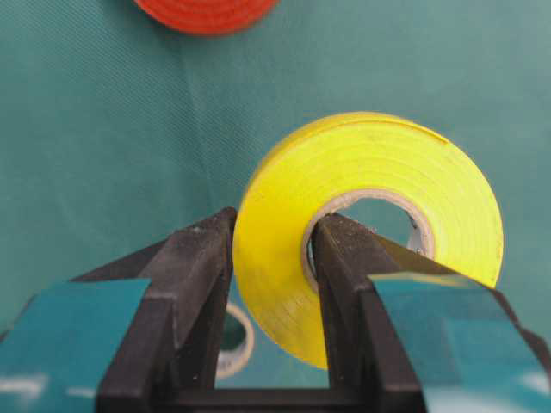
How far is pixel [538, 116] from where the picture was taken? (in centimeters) 24.6 cm
